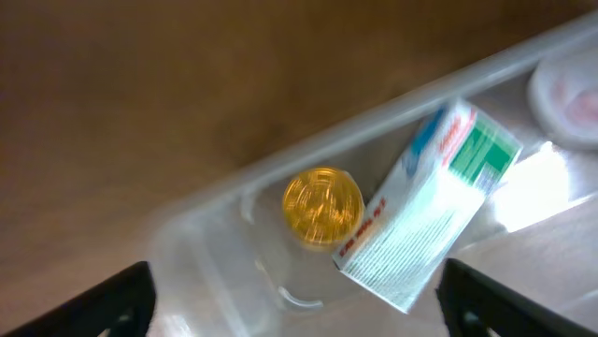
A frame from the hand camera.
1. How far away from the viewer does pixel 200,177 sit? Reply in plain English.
Pixel 200,177 is at a depth of 21.5 cm.
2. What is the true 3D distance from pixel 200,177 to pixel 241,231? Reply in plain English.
As the crow flies, pixel 200,177 to pixel 241,231 is 4.9 cm.
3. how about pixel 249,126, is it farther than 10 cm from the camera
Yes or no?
Yes
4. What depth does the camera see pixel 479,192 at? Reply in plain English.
Along the camera's viewing axis, pixel 479,192 is 18.0 cm out.
